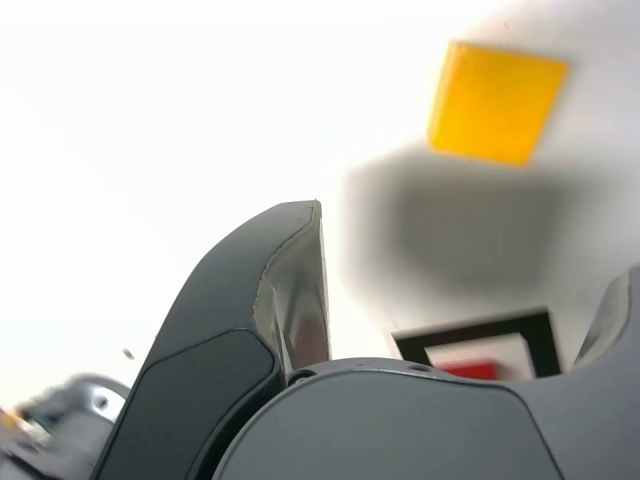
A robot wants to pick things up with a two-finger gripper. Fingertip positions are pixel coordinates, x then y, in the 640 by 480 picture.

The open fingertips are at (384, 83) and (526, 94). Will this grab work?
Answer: No

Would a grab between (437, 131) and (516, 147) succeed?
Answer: No

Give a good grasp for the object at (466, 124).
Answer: [[415, 89], [563, 114]]

